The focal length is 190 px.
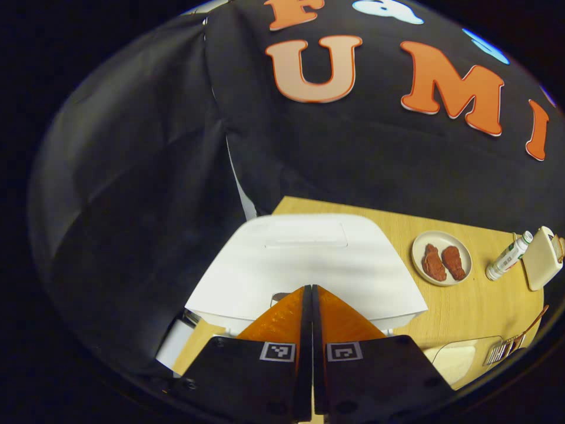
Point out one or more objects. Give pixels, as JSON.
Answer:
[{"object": "broad white lid", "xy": [309, 259]}]

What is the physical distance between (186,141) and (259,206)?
57.1 centimetres

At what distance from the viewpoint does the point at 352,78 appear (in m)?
0.387

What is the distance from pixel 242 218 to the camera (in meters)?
1.073

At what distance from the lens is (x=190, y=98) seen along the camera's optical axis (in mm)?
539

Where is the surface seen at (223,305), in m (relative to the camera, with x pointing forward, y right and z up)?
(0.171, -0.066, -0.111)

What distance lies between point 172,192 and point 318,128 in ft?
1.890

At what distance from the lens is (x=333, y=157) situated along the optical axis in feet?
2.036

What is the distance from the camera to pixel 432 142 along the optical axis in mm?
391

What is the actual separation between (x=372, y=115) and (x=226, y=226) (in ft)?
2.797

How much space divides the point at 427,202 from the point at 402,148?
0.257 metres

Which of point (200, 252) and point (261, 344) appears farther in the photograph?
point (200, 252)

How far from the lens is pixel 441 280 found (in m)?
0.310

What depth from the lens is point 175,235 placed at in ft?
2.138

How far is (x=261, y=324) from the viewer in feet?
0.315

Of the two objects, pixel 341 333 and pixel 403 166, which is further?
pixel 403 166

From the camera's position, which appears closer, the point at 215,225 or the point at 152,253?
the point at 152,253

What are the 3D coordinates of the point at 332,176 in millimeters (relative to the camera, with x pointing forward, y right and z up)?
(681, 185, 154)
